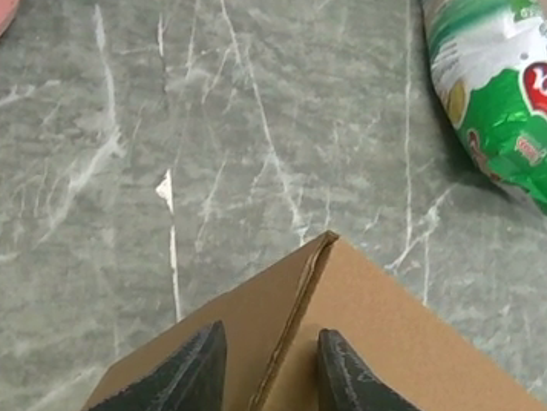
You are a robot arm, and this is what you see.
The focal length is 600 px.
### What's the distance from my viewpoint to the point at 538,6 (centimeters)?
The distance between the camera and the point at 538,6 comes out to 49.4 cm.

### What's the distance from my viewpoint to the point at 141,69 (centimeters)?
The distance between the camera and the point at 141,69 comes out to 38.7 cm.

### What's the distance from my viewpoint to the point at 100,332 (centimeters)?
The distance between the camera and the point at 100,332 comes out to 30.4 cm.

### What's the distance from my viewpoint to the point at 472,298 (centimeters)?
The distance between the camera and the point at 472,298 comes out to 47.5 cm.

### What's the distance from my viewpoint to the point at 342,362 (centimeters)?
The distance between the camera and the point at 342,362 comes out to 11.3 cm.

### What's the distance from my viewpoint to the point at 396,62 (centimeters)?
The distance between the camera and the point at 396,62 comes out to 54.3 cm.

